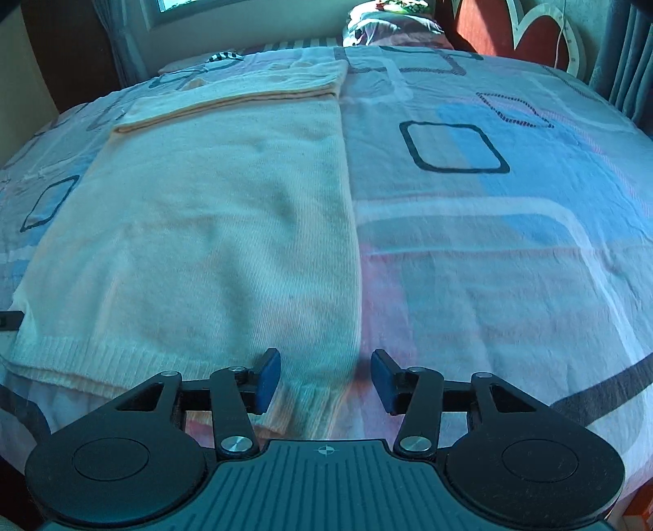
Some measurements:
lens-to-spot at pixel (207, 59) distance (cm): 147.4
the spot at pixel (306, 136) depth (cm): 30.2
d(the spot at pixel (331, 166), the spot at pixel (459, 320)) (cm): 17.4
distant one of the spot at pixel (332, 33), the spot at pixel (459, 320): spot at pixel (332, 33)
further back: the spot at pixel (373, 64) or the spot at pixel (331, 166): spot at pixel (373, 64)
